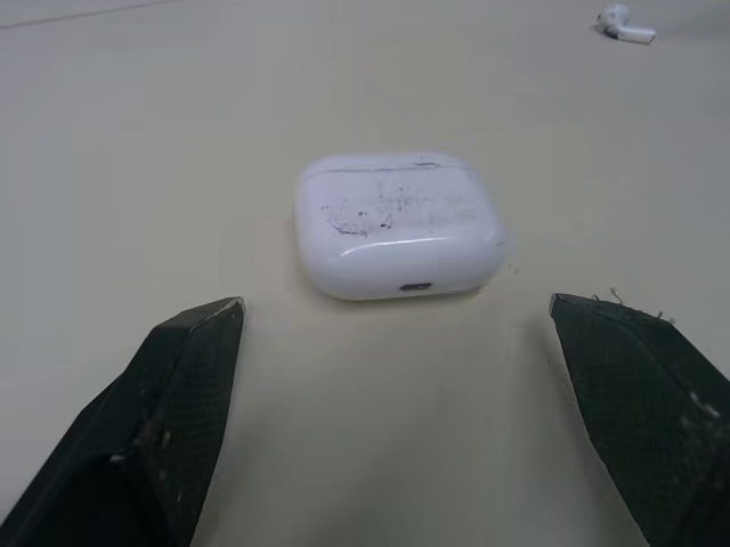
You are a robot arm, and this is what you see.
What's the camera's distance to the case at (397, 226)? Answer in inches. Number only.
4.0

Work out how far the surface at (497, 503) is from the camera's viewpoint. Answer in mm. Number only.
84

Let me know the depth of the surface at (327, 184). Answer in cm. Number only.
10.8

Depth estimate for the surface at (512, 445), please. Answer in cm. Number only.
9.2

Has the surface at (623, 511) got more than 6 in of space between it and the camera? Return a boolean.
false

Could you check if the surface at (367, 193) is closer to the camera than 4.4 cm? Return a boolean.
false

